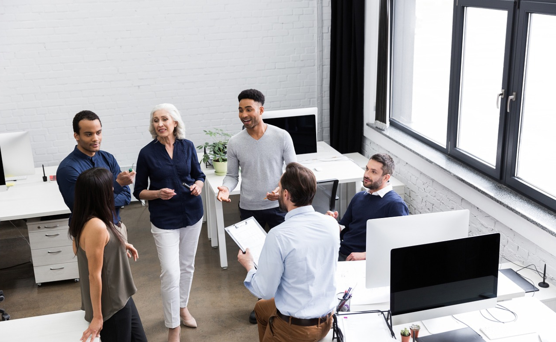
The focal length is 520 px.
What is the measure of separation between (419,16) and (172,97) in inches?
107

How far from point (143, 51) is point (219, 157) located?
5.82 ft

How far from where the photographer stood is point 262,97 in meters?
3.40

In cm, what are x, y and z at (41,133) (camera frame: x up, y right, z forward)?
(40, -254, 557)

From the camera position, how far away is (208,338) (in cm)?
346

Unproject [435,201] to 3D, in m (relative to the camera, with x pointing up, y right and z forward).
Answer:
(-0.26, 1.32, 4.36)

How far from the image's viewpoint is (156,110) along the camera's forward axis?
3121 mm

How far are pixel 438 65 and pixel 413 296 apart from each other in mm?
2794

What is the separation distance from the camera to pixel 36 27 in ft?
17.3

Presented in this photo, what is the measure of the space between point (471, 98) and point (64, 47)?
4.00 metres

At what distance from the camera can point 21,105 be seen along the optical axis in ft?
17.9

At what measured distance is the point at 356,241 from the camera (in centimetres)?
330

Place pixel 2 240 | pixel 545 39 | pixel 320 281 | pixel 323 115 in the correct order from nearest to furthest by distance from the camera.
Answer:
pixel 320 281
pixel 545 39
pixel 2 240
pixel 323 115

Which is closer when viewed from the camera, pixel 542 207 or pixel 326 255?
pixel 326 255

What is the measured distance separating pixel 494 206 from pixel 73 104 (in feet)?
14.0

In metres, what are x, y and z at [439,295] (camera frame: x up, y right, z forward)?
(-0.55, 0.72, 2.32)

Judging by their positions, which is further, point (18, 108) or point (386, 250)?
point (18, 108)

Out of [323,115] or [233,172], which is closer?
[233,172]

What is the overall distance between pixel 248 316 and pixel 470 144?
2.22 metres

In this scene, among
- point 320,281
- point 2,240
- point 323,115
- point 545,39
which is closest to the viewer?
point 320,281

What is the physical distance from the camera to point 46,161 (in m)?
5.66

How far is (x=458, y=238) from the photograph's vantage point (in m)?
2.30

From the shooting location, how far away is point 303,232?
2.21m
